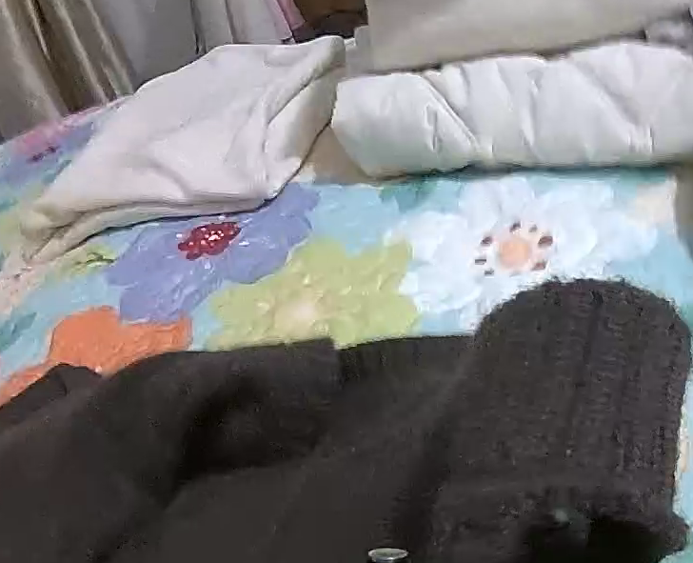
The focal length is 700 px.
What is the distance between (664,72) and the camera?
0.396m

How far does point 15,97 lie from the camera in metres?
1.346

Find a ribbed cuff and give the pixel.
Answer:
(574, 415)

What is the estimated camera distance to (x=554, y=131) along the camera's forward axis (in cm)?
42.8

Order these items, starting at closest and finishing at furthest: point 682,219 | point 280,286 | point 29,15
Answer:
point 682,219 < point 280,286 < point 29,15

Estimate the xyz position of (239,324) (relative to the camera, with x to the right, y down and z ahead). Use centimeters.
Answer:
(-6.0, 2.3, 39.6)

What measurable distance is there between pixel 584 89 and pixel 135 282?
1.044ft

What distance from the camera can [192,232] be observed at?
20.03 inches

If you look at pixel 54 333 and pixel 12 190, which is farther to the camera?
pixel 12 190

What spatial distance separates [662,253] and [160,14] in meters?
1.514

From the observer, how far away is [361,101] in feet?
1.557

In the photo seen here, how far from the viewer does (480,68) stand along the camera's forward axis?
448 mm

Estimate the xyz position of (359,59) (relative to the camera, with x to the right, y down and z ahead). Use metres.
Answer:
(0.005, -0.160, 0.501)

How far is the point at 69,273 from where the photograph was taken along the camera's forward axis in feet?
1.761

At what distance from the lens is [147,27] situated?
1604mm

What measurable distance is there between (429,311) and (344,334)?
4.4cm

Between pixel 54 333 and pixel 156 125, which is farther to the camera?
pixel 156 125

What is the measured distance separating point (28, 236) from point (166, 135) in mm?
157

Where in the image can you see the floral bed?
(326,291)

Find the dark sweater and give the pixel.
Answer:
(22, 501)
